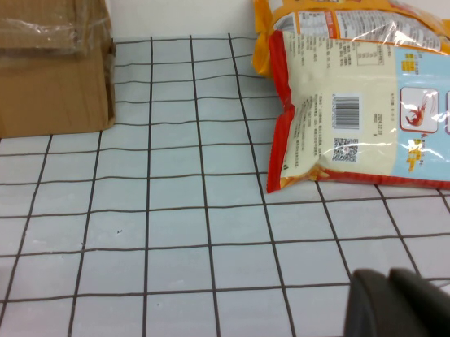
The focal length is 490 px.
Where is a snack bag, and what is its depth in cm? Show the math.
Location: (365, 117)
Opposite edges: (358, 41), (358, 182)
Size in pixels = 182 - 41 = 141 px
Actual size ≈ 12.1 cm
Depth = focal length · actual size / size in pixels = 490 · 12.1 / 141 = 42.0 cm
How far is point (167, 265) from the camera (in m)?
0.372
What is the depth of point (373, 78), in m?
0.407
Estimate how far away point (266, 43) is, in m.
0.493
